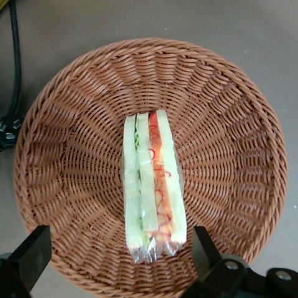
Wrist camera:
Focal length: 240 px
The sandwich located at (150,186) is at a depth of 21.2cm.
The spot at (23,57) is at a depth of 29.1cm.
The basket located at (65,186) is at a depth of 29.4cm.
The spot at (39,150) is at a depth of 26.2cm.
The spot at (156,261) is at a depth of 30.2cm.
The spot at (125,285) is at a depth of 27.4cm.
